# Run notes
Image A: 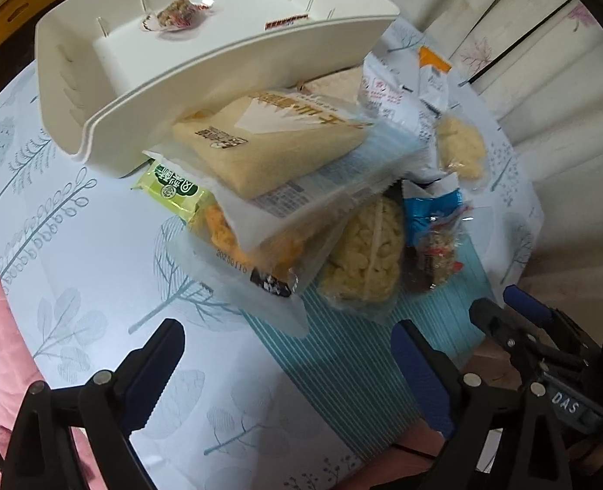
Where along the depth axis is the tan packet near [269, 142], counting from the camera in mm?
approximately 126 mm
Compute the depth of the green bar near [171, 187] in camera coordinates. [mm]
approximately 176 mm
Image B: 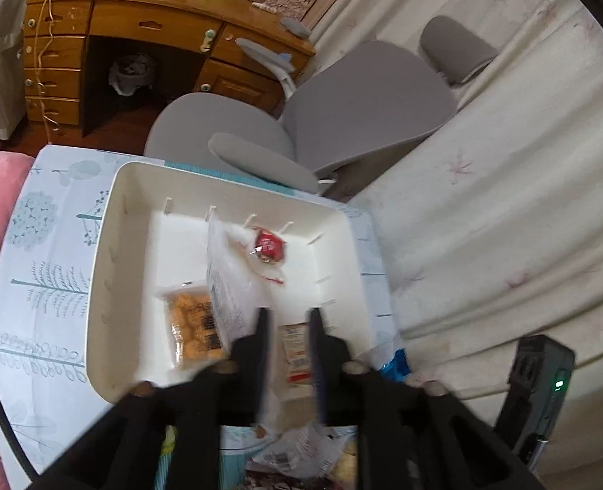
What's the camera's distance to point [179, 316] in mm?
approximately 255 mm
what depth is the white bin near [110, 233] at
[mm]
approximately 237 mm
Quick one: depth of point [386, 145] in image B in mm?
approximately 507 mm
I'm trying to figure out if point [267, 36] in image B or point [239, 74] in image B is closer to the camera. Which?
point [267, 36] in image B
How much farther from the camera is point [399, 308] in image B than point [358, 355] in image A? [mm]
294 mm
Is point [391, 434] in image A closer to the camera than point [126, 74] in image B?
yep
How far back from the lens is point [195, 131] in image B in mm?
approximately 668 mm
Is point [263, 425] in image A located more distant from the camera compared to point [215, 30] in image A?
nope
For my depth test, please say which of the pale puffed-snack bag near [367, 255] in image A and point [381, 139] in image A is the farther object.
the pale puffed-snack bag near [367, 255] in image A
